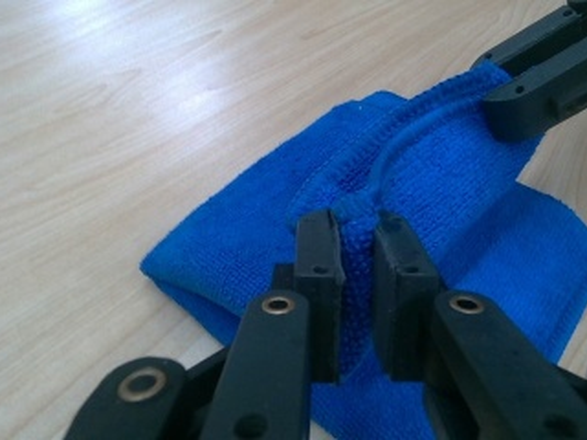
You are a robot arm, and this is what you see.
The z-distance from the camera to the spot at pixel <206, 376> is 2.5 inches.
The spot at pixel <472, 180> appears at a camera distance of 5.0 inches.
The depth of the spot at pixel <110, 272> is 7.0 inches.
Comparing how far the spot at pixel <525, 250> and the spot at pixel <320, 198> are from the camera, the nearer is the spot at pixel <320, 198>.
From the viewpoint of this photo, the spot at pixel <468, 319> is 2.5 inches away.
Between the spot at pixel <320, 198> and the spot at pixel <110, 272>, the distance is 4.5 inches.
